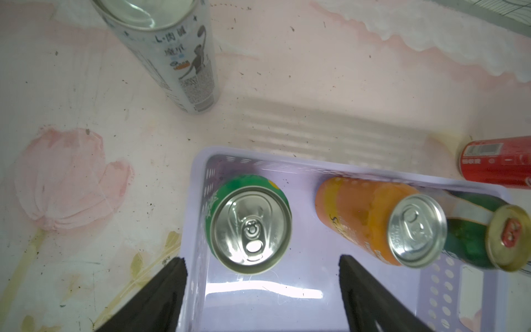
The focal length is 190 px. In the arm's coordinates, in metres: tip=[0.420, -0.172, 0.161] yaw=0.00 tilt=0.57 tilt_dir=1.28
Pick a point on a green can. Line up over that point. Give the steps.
Green can: pixel (247, 217)
Spot straight below the gripper: (254, 245)
Gap right in the image ≈ -0.004 m
Gap up in the image ≈ 0.018 m
Image right, in the arm's axes = (cos(yaw), sin(yaw)) = (cos(0.00), sin(0.00)) = (1.000, 0.000)
Image up, in the arm's axes = (-sin(yaw), cos(yaw)) = (0.000, 1.000)
Move = gap right × image right + gap up × image up = -0.004 × (1.000, 0.000) + 0.018 × (0.000, 1.000) = (-0.004, 0.018) m
Goal = tip + move = (0.420, -0.172) + (-0.004, 0.018) = (0.416, -0.154) m
Length of the move = √((-0.004)² + 0.018²) = 0.018 m
Lined up to begin with (within 0.02 m)? 0.018 < 0.02, so yes
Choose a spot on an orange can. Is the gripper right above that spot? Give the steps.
Orange can: pixel (354, 203)
Spot straight below the gripper: (254, 245)
Gap right in the image ≈ 0.098 m
Gap up in the image ≈ 0.020 m
Image right, in the arm's axes = (cos(yaw), sin(yaw)) = (cos(0.00), sin(0.00)) = (1.000, 0.000)
Image up, in the arm's axes = (-sin(yaw), cos(yaw)) = (0.000, 1.000)
Move = gap right × image right + gap up × image up = 0.098 × (1.000, 0.000) + 0.020 × (0.000, 1.000) = (0.098, 0.020) m
Goal = tip + move = (0.420, -0.172) + (0.098, 0.020) = (0.518, -0.152) m
Length of the move = √(0.098² + 0.020²) = 0.100 m
Lined up (within 0.02 m)? 0.100 ≥ 0.02, so no
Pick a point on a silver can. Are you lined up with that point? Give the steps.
Silver can: pixel (417, 228)
Spot straight below the gripper: (254, 245)
Gap right in the image ≈ 0.129 m
Gap up in the image ≈ 0.004 m
Image right, in the arm's axes = (cos(yaw), sin(yaw)) = (cos(0.00), sin(0.00)) = (1.000, 0.000)
Image up, in the arm's axes = (-sin(yaw), cos(yaw)) = (0.000, 1.000)
Move = gap right × image right + gap up × image up = 0.129 × (1.000, 0.000) + 0.004 × (0.000, 1.000) = (0.129, 0.004) m
Goal = tip + move = (0.420, -0.172) + (0.129, 0.004) = (0.549, -0.168) m
Length of the move = √(0.129² + 0.004²) = 0.129 m
Lined up (within 0.02 m)? 0.129 ≥ 0.02, so no
